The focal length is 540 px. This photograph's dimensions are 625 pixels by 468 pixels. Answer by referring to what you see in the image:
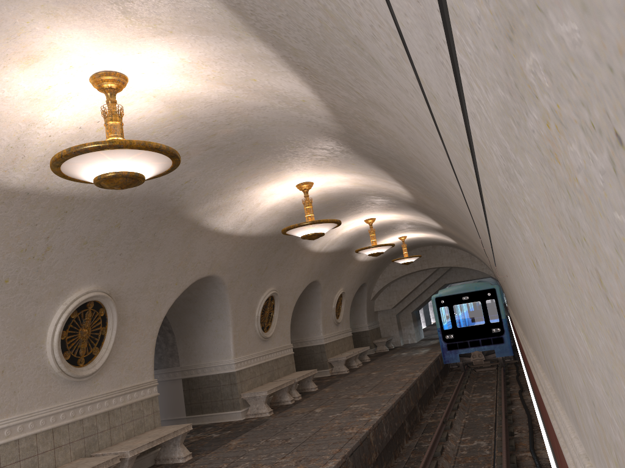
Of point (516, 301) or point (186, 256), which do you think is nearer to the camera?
point (516, 301)

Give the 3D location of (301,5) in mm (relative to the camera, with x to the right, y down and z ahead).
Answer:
(-44, -936, 2210)

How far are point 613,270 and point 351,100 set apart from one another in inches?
139

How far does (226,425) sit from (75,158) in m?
7.94

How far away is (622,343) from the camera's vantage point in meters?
0.49

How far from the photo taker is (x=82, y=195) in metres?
6.10

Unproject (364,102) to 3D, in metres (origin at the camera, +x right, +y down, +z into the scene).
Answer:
(0.33, -0.86, 3.51)

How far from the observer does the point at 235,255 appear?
1037 centimetres

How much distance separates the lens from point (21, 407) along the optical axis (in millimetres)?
6253

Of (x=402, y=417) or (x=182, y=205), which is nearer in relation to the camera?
(x=182, y=205)

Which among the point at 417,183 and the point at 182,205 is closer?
the point at 417,183

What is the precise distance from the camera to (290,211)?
1043cm

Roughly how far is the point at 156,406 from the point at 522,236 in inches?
332

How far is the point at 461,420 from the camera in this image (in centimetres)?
1284

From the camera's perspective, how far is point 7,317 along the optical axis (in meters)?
6.04

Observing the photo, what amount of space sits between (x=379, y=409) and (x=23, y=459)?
5.76 m

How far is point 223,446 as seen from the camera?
871 cm

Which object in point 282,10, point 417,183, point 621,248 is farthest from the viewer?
point 417,183

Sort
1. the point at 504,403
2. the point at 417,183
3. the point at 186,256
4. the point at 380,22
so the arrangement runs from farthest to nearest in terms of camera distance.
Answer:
the point at 504,403
the point at 186,256
the point at 417,183
the point at 380,22

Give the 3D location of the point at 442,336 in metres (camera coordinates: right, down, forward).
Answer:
(4.20, 3.31, 17.43)

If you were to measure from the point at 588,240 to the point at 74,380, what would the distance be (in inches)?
297

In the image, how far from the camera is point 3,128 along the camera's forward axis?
4.67 metres

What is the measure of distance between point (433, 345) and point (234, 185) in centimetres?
1557
